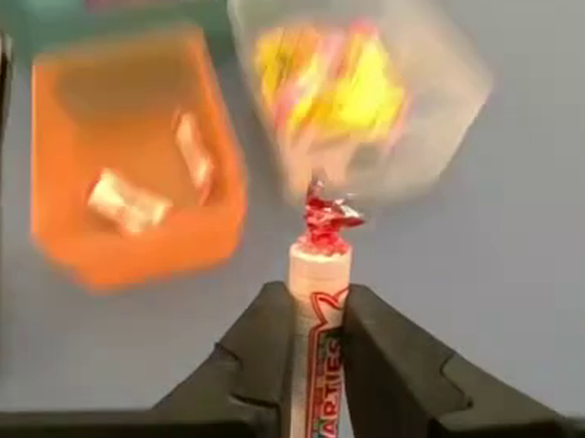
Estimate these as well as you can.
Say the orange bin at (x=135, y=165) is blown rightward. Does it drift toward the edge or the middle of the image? The middle
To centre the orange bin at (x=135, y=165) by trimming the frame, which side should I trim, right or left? Right
